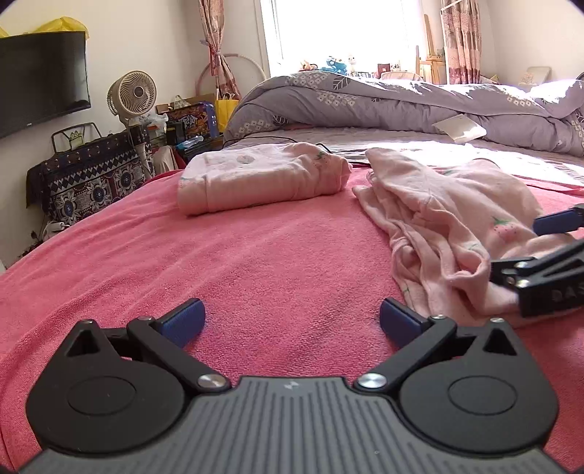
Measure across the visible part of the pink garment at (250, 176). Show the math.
True span ≈ 20.6 cm
Endpoints: (178, 187), (348, 162)
Span in pixels = √((348 − 178)² + (187 − 162)²) = 172 px
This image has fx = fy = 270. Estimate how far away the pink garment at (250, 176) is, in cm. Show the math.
Distance from the camera = focal length × true span / span in pixels = 270 × 20.6 / 172 = 32.3 cm
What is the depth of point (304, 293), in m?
0.170
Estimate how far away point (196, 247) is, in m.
0.234
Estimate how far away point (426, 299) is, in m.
0.144
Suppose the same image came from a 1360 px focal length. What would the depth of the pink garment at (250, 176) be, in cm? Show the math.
Distance from the camera = focal length × true span / span in pixels = 1360 × 20.6 / 172 = 162.9 cm
